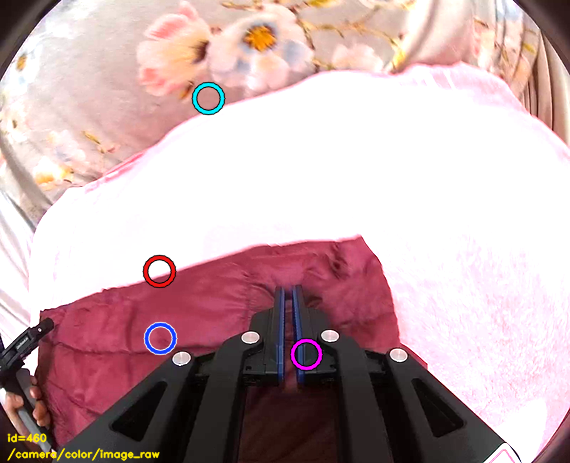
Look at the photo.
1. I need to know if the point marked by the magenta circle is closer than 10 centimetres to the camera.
yep
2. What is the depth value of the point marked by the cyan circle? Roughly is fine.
40 centimetres
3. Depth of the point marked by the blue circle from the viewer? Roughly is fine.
12 centimetres
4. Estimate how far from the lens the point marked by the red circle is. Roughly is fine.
22 centimetres
